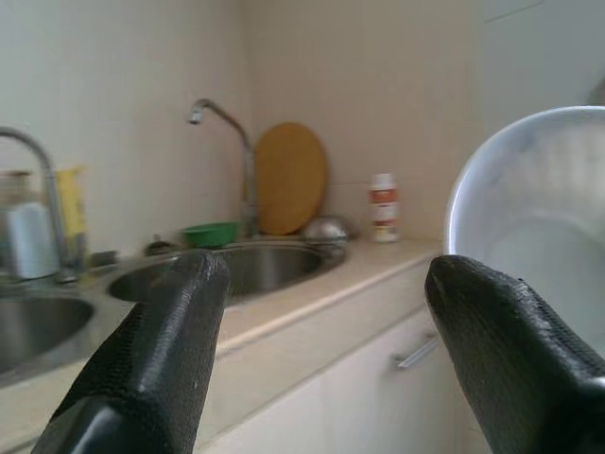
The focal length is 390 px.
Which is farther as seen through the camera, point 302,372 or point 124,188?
point 124,188

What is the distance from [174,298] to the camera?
72mm

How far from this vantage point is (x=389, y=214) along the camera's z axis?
78.9 cm

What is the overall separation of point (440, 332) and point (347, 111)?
82.7 cm

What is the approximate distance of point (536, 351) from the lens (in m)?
0.06

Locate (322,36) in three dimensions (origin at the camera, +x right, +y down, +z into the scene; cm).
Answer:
(4.1, -44.0, 89.1)

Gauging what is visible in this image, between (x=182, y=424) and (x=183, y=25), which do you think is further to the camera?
(x=183, y=25)

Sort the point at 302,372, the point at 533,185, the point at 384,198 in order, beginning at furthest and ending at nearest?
the point at 384,198, the point at 302,372, the point at 533,185

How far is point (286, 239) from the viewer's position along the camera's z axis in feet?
2.97

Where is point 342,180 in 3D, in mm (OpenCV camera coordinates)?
(87, -107, 898)

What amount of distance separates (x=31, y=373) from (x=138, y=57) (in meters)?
0.74

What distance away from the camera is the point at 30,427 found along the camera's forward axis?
0.27 metres

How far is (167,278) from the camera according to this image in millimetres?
80

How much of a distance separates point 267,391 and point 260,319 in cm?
7.5

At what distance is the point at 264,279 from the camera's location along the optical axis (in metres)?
0.86

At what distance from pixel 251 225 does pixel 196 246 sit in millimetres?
163

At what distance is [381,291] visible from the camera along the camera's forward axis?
1.829 feet

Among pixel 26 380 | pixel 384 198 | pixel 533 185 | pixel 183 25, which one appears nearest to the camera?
pixel 533 185

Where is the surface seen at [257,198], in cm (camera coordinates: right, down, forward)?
(-12.5, -7.4, 102.1)

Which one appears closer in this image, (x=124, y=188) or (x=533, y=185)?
(x=533, y=185)

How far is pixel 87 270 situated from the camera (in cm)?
72.3

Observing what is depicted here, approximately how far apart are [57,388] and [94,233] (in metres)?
0.56

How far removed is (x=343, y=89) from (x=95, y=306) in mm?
659
